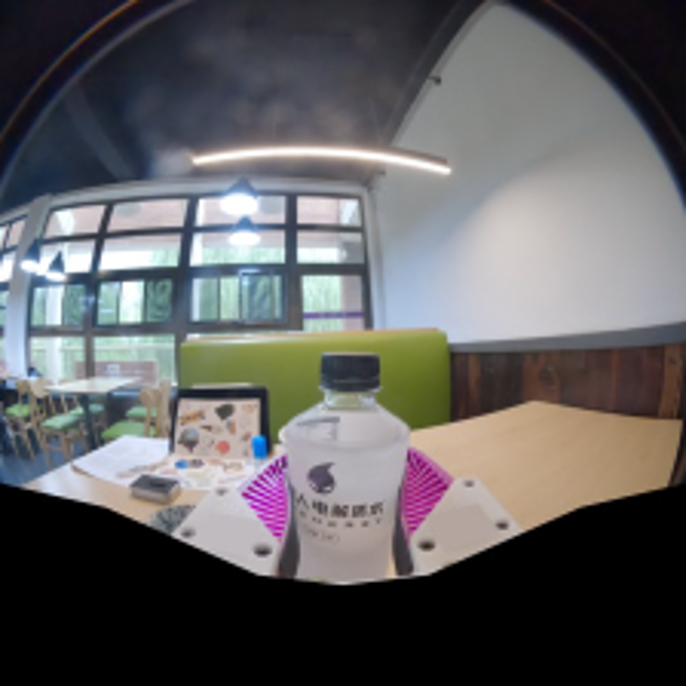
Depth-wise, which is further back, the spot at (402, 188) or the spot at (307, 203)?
spot at (307, 203)
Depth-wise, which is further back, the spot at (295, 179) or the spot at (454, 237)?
spot at (295, 179)
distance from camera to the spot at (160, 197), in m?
2.47
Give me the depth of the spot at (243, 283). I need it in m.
2.95
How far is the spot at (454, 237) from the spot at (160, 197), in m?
3.48
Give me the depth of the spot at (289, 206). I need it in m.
3.08
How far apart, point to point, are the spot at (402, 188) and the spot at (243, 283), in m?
2.05
